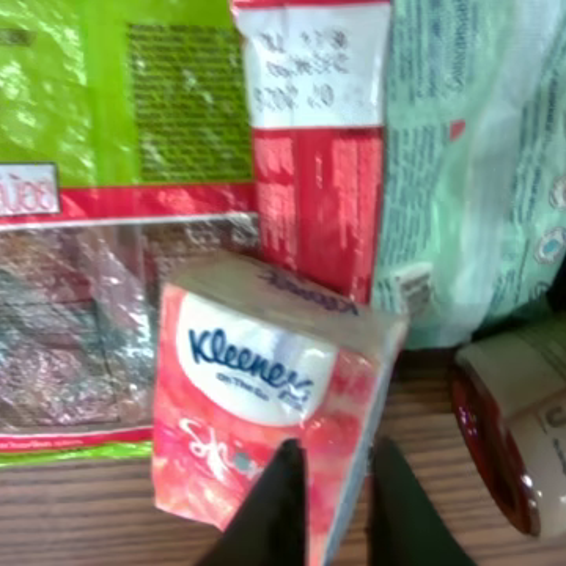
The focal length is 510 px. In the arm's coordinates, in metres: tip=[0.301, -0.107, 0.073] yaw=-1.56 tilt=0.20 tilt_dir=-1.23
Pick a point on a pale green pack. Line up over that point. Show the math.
Pale green pack: pixel (494, 60)
Where the gripper would land: (322, 412)
Gap right in the picture ≈ 0.048 m
Gap up in the picture ≈ 0.070 m
Picture right, in the arm's axes = (cos(yaw), sin(yaw)) = (cos(-1.56), sin(-1.56)) = (0.011, -1.000)
Picture up, in the arm's axes = (-sin(yaw), cos(yaw)) = (1.000, 0.011)
Move = gap right * picture right + gap up * picture up = 0.048 * (0.011, -1.000) + 0.070 * (1.000, 0.011) = (0.071, -0.047) m
New position = tip + move = (0.301, -0.107) + (0.071, -0.047) = (0.372, -0.154) m
Length of the move = sqrt(0.071^2 + (-0.047)^2) = 0.085 m
Lined up before moving (within 0.02 m)? 0.085 >= 0.02, so no
